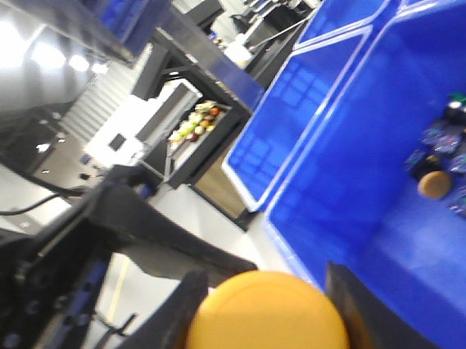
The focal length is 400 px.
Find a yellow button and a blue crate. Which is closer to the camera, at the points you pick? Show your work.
Yellow button: pixel (268, 333), depth ~ 8.9 cm
Blue crate: pixel (275, 134), depth ~ 94.4 cm
Compare the depths: 8.9 < 94.4
Closer to the camera: yellow button
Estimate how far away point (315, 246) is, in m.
0.572
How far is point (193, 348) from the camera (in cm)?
8.6
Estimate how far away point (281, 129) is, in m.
0.944
